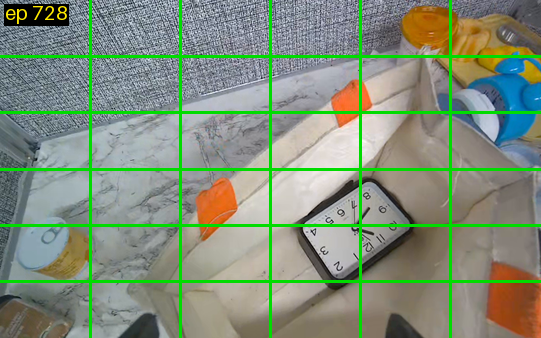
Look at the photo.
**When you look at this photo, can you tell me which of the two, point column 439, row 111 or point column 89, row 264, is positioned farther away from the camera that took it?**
point column 89, row 264

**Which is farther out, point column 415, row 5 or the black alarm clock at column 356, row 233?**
point column 415, row 5

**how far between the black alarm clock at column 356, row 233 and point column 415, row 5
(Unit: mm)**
515 mm

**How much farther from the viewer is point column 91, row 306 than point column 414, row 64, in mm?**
133 mm

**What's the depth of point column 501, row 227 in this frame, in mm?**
209 mm

